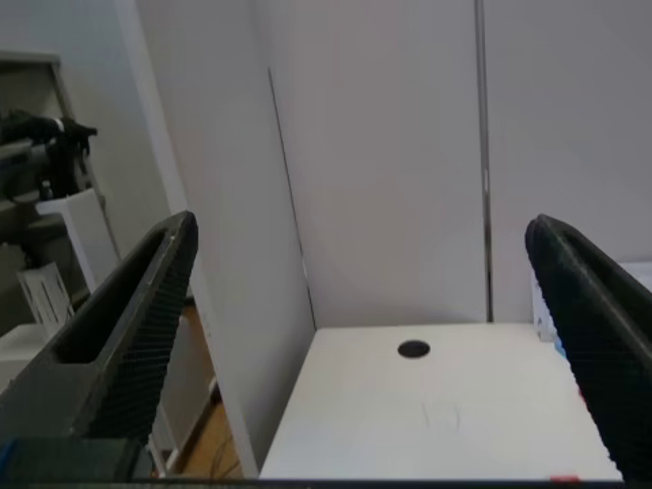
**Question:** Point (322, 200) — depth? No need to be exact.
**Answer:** 34 inches

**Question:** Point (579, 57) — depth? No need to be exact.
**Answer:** 27 inches

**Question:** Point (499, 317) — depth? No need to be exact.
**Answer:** 33 inches

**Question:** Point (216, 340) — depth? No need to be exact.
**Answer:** 25 inches

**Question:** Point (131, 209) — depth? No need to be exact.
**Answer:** 86 inches

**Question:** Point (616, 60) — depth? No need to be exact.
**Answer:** 26 inches

